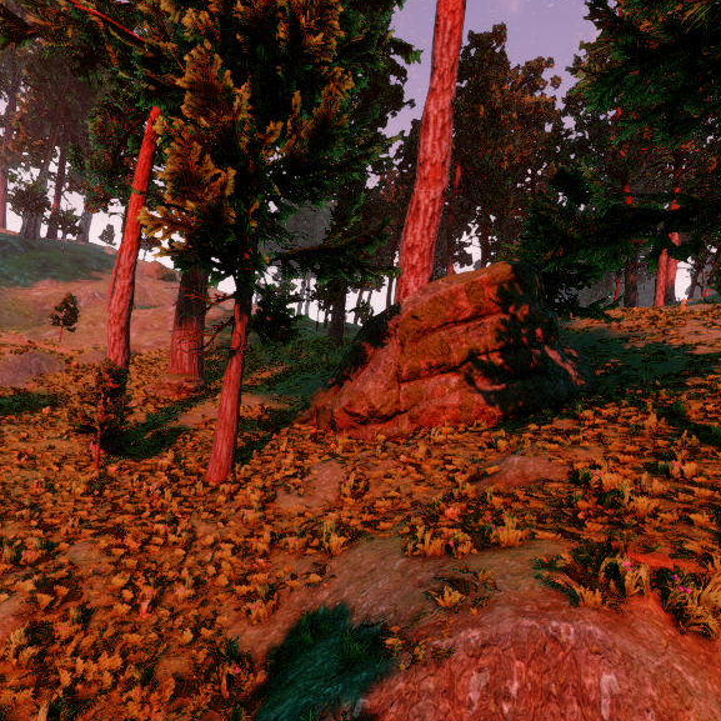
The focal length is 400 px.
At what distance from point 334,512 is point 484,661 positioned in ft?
17.7

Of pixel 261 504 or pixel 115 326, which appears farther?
pixel 115 326

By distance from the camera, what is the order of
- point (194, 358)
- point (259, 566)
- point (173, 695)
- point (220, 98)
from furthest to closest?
1. point (194, 358)
2. point (220, 98)
3. point (259, 566)
4. point (173, 695)

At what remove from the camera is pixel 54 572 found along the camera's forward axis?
22.4 feet

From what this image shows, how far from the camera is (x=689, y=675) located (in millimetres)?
2980

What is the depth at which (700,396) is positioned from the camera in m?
10.6

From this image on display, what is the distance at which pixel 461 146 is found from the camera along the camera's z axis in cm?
4123

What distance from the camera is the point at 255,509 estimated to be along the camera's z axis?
8591mm

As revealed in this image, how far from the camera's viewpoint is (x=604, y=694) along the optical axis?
2890mm

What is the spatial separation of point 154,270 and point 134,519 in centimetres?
7264

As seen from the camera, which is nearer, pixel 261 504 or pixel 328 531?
pixel 328 531

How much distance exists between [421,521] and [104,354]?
28238 mm

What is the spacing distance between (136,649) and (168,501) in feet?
16.2

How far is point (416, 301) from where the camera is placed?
13728 mm

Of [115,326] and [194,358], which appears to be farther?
[194,358]

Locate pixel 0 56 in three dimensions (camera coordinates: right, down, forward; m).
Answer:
(-68.14, -57.33, 77.91)

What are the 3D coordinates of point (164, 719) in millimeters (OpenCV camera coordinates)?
(-2284, 4186, 4502)

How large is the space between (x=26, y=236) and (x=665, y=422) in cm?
8580

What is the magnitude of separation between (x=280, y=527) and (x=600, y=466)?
245 inches

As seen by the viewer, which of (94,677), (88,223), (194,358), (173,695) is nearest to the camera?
(173,695)

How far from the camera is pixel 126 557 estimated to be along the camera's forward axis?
7390 mm

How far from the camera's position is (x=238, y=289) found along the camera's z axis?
11.8 metres

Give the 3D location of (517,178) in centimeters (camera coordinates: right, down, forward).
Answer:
(1966, -2264, 5079)
